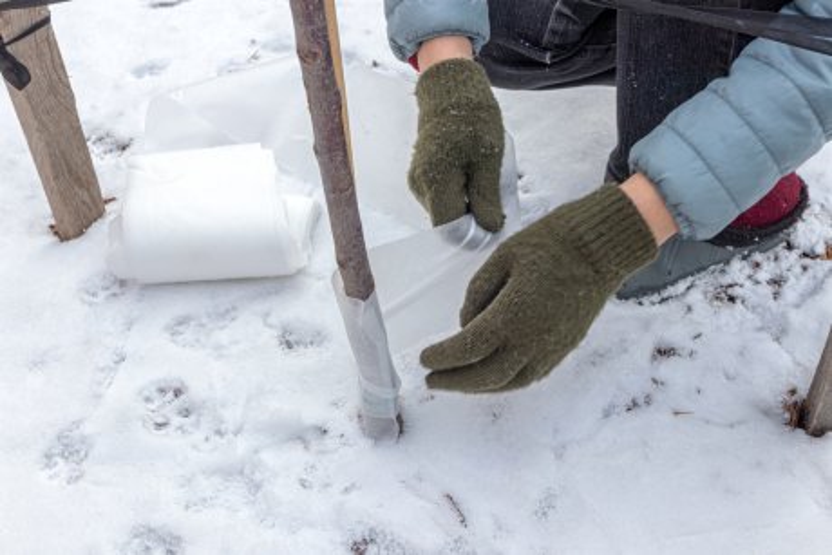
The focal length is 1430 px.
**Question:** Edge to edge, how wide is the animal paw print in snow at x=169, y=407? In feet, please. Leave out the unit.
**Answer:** 0.2

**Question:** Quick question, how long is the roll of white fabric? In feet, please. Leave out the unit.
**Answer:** 0.7

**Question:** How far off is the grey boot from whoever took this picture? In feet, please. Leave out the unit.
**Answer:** 4.5

